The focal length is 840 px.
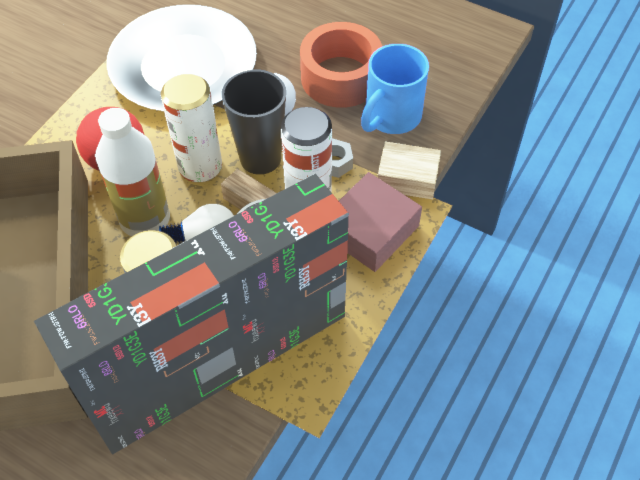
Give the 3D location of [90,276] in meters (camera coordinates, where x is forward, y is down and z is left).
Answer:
(0.926, 0.040, 0.253)

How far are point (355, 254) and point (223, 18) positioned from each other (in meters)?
0.408

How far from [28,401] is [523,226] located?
3.792 ft

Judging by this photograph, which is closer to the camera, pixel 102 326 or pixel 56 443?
pixel 102 326

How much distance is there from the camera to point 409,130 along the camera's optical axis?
3.412ft

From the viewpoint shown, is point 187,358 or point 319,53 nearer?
point 187,358

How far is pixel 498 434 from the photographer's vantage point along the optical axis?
1.459m

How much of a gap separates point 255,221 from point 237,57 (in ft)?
1.412

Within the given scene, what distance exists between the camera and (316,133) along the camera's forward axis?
86.3 centimetres

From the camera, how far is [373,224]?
91.5 centimetres

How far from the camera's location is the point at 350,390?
1.506 metres

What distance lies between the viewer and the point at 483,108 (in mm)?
1074

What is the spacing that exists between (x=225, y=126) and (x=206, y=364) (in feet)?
1.192

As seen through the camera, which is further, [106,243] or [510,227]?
[510,227]

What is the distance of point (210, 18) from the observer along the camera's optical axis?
1133 millimetres

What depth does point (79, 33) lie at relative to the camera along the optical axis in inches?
44.91

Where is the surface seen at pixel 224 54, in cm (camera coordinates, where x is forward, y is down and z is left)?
(110.9, -24.4, 12.6)
